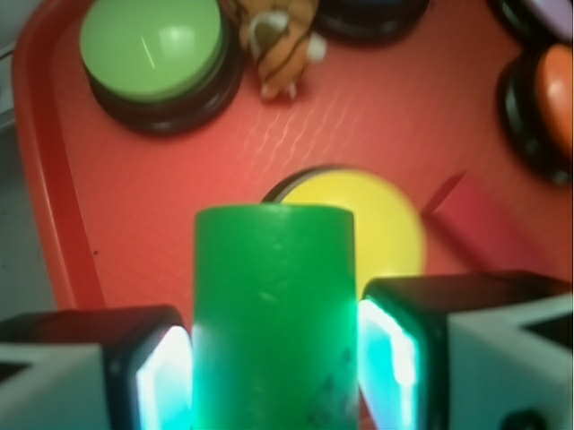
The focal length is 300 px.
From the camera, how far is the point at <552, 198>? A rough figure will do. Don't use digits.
one hundred seventy-two millimetres

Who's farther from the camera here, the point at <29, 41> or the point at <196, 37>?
the point at <29, 41>

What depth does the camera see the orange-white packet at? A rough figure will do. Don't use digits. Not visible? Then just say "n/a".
n/a

